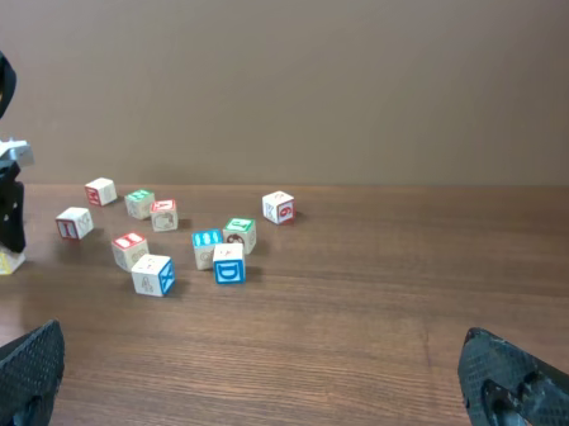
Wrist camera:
Q1. An arrow drawn on the photo from the red-faced cube located at (129, 246) to the blue-faced cube located at (228, 254) points which way horizontally, right or left?
A1. right

Q2. Sorting detections by x ascending, would the red-faced cube located at (129, 246) come before or after an object sitting exactly at the image centre?
A2. before

